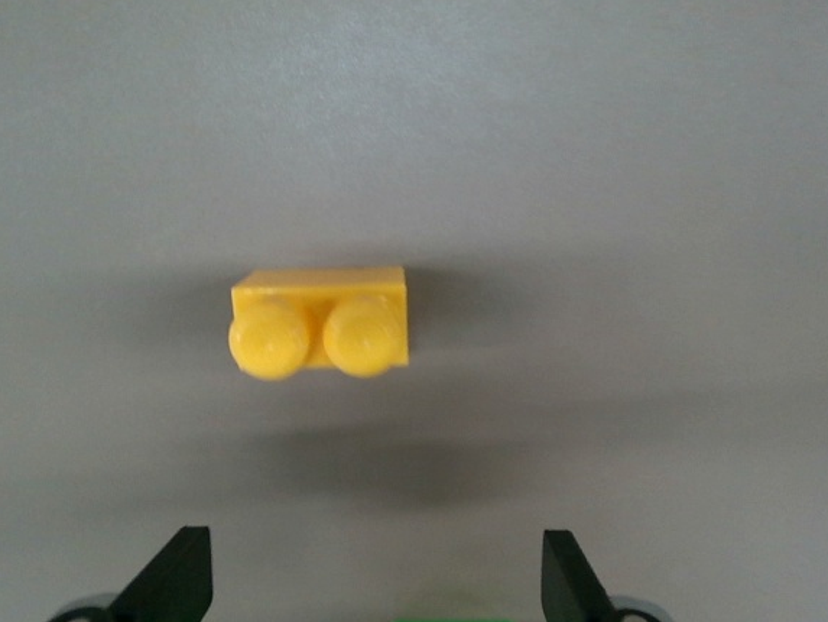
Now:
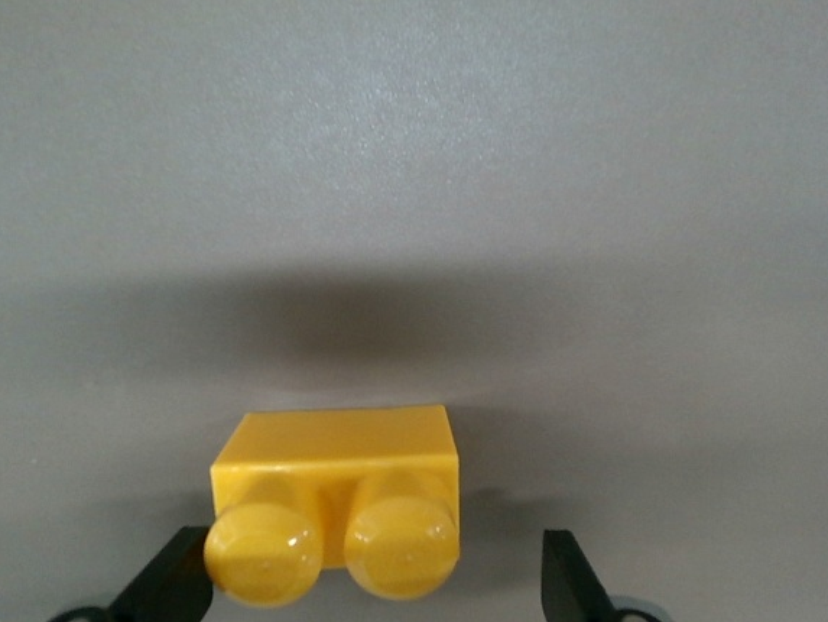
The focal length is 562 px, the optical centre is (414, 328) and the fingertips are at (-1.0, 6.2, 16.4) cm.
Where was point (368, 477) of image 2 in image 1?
[341, 298]
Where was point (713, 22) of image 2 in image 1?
out of view
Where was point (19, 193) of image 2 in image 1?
[87, 97]
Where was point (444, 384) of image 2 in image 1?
[404, 250]
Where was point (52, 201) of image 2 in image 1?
[111, 104]
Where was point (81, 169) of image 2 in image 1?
[133, 80]
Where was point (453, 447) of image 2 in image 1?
[403, 282]
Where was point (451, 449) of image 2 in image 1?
[401, 281]
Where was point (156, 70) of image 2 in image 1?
[188, 5]
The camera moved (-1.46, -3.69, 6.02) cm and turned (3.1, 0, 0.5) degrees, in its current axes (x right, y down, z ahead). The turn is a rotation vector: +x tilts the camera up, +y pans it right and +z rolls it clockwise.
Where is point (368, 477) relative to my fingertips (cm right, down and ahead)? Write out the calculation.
In image 1: (341, 298)
Lens distortion: small
With the camera's turn undone = (341, 298) rotated by (-3.1, 0, -0.5) degrees = (341, 329)
Parallax in y = 329 - 477 = -148 px
Pixels from centre = 329 - 328 = 1 px
Depth = (focal length * move down - pixels from centre * move ahead) / parallax = (562 * (-3.69) - 1 * 6.02) / (-148) = (-2073.78 - 6.02) / (-148) = -2079.8 / (-148) = 14.1 cm
Right of the camera = (x - centre x) * depth / focal length = (368 - 414) * 14.1 / 562 = -1.2 cm
Down from the camera = (y - centre y) * depth / focal length = (477 - 328) * 14.1 / 562 = 3.7 cm
From the fingertips = (right, down, depth) - fingertips = (-1.2, 3.7, 14.1) - (-1.0, 6.2, 16.4) = (-0.2, -2.5, -2.3) cm
Would closing now pinch that exact spot? no
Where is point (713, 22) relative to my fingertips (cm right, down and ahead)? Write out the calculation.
In image 1: out of view, so can't triangulate
Depth by eye ≈ 15.6 cm
Right of the camera = (x - centre x) * depth / focal length = (713 - 414) * 15.6 / 562 = 8.3 cm
Down from the camera = (y - centre y) * depth / focal length = (22 - 328) * 15.6 / 562 = -8.5 cm
From the fingertips = (right, down, depth) - fingertips = (8.3, -8.5, 15.6) - (-1.0, 6.2, 16.4) = (9.3, -14.7, -0.8) cm
Would closing now pinch that exact spot? no
